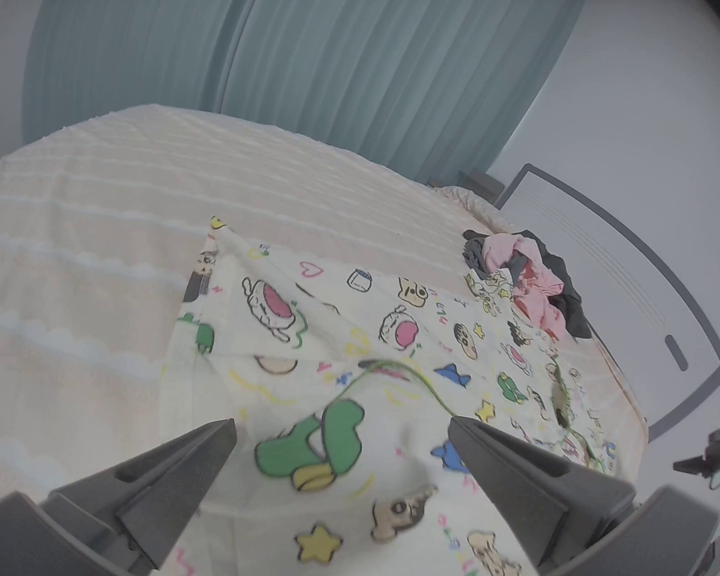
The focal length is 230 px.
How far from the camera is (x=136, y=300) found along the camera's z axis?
122 millimetres

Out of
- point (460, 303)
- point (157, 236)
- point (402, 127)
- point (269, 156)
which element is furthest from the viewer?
point (402, 127)

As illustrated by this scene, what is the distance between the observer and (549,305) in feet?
1.590

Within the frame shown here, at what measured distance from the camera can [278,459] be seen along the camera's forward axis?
9.8cm

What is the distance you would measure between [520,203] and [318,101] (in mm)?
1265

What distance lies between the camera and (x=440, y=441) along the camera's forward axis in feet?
0.445

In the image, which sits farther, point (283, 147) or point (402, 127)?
point (402, 127)

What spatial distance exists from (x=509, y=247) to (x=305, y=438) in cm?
61.3

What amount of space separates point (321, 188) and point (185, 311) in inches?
14.61

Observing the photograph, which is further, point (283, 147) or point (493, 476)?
point (283, 147)

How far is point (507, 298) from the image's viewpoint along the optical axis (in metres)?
0.397

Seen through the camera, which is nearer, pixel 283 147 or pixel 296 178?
pixel 296 178

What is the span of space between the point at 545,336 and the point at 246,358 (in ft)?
1.611

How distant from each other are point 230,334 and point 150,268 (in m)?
0.094

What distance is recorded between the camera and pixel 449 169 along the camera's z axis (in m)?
1.559

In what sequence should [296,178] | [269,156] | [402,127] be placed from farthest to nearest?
[402,127]
[269,156]
[296,178]

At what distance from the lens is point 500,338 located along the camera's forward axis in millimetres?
314

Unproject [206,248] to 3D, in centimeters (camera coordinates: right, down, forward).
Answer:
(-14.1, -3.9, 19.0)

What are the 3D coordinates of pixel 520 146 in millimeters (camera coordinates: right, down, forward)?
(1077, -957, 1283)

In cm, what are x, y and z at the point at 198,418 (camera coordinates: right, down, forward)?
(-8.6, 6.9, 9.6)

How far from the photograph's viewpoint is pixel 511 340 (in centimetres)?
32.8

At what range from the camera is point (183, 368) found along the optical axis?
11.0 cm

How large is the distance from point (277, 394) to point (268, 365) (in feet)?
0.068
